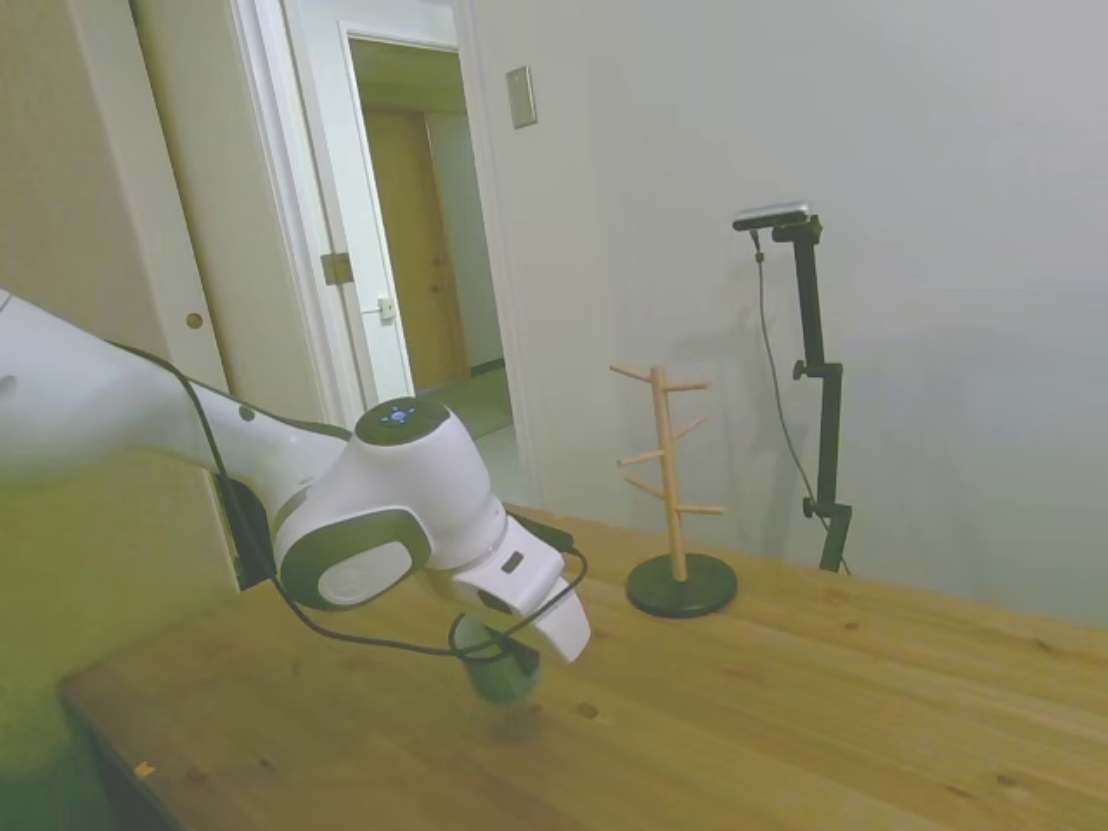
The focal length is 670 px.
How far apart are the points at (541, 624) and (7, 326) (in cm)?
40.7
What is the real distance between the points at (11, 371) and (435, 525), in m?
0.280
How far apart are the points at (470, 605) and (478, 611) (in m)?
0.011
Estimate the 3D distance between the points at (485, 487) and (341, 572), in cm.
12.6
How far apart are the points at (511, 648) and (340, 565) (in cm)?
25.6
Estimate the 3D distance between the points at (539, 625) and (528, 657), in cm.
14.8
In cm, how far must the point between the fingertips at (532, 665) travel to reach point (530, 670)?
1.7
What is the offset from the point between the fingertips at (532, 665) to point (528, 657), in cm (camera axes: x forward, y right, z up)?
-3.1, -0.3, 2.0
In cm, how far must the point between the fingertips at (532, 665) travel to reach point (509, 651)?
4.0
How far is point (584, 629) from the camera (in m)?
0.591
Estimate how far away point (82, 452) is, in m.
0.393
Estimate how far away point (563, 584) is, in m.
0.575
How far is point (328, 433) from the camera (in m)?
0.595
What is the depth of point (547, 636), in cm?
56.3
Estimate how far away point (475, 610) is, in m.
0.649
